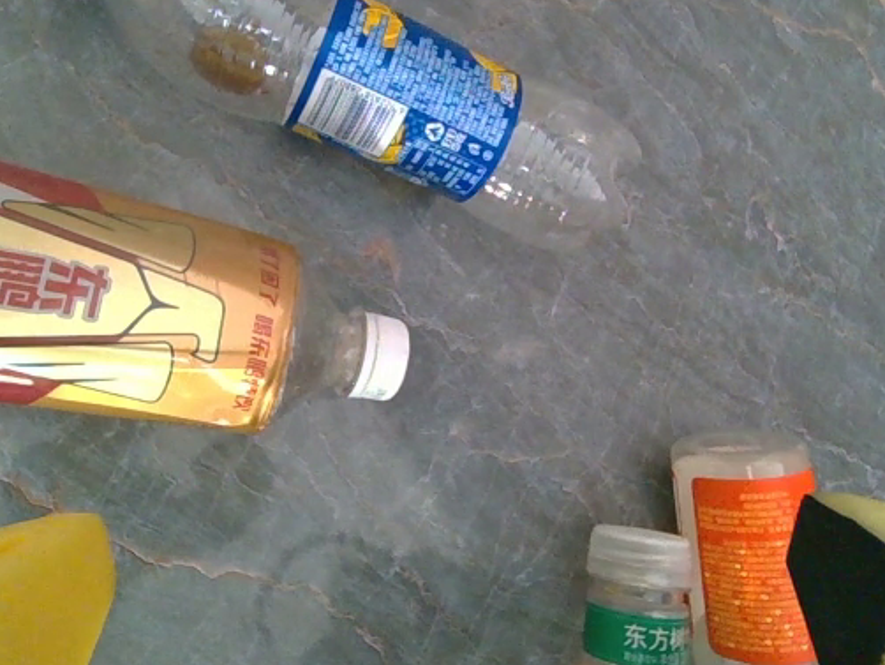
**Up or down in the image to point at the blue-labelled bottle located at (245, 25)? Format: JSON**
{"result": "up"}

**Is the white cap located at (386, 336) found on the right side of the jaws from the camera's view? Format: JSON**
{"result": false}

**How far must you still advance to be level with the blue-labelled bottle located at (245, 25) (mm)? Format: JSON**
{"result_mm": 176}

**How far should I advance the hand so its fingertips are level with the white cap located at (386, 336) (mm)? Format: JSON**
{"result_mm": 136}

